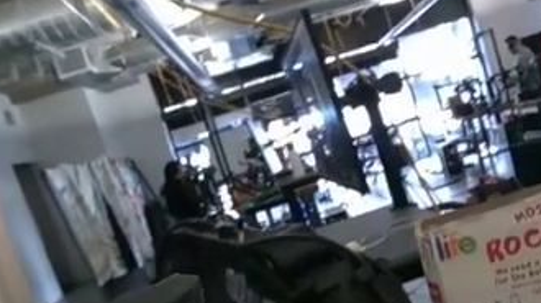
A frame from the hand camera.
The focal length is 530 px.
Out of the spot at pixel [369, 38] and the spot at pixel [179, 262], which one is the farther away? the spot at pixel [369, 38]
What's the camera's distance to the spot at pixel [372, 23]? approx. 552 centimeters
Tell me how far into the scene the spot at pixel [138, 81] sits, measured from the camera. approx. 565 centimeters
